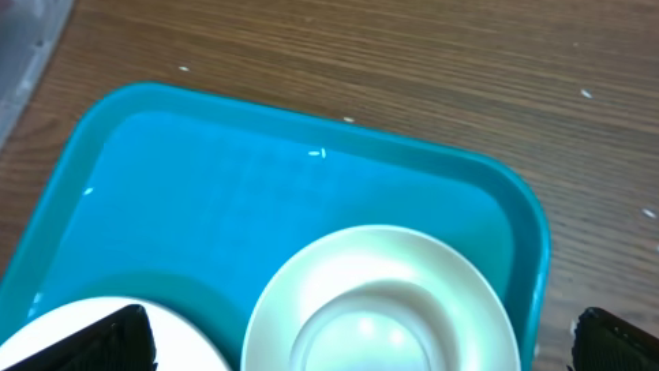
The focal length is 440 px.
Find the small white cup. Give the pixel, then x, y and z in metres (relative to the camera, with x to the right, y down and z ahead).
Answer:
[374, 349], at (0.016, 0.057, 0.156)

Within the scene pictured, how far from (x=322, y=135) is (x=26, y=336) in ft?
0.67

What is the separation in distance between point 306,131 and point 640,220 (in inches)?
7.60

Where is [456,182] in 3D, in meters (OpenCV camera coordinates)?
(0.073, -0.002, 0.249)

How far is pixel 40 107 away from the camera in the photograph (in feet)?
1.13

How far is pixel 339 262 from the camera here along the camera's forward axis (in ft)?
0.67

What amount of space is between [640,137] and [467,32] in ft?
0.39

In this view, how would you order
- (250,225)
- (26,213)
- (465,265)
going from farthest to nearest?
1. (26,213)
2. (250,225)
3. (465,265)

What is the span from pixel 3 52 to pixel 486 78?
359 mm

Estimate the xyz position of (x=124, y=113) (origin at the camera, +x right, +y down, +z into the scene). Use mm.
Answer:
(-141, -50, 314)

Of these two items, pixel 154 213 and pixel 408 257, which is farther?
pixel 154 213

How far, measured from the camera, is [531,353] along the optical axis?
205mm

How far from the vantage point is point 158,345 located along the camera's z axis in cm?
25.4

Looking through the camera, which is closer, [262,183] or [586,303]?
[586,303]

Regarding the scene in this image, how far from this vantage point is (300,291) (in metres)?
0.21

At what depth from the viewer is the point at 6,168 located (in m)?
0.33

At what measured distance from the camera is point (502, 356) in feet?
0.60

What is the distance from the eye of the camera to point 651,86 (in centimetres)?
23.8
